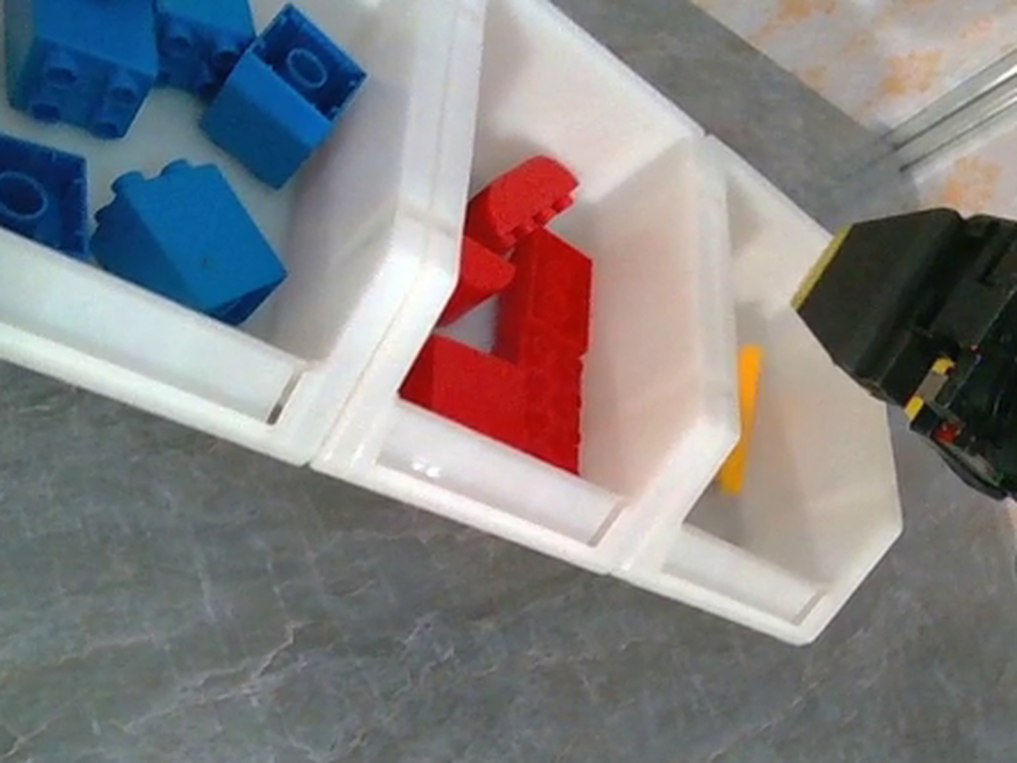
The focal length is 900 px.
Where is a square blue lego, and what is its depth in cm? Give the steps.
Position in the image: (278, 104)
Edges: (237, 154), (331, 41)
Size in pixels = sqrt((331 - 237)^2 + (154 - 41)^2) = 147 px
Real size ≈ 4.7 cm
Depth = focal length * real size / size in pixels = 900 * 4.7 / 147 = 28.8 cm
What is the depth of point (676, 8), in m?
0.568
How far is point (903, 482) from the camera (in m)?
0.572
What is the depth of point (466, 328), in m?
0.351
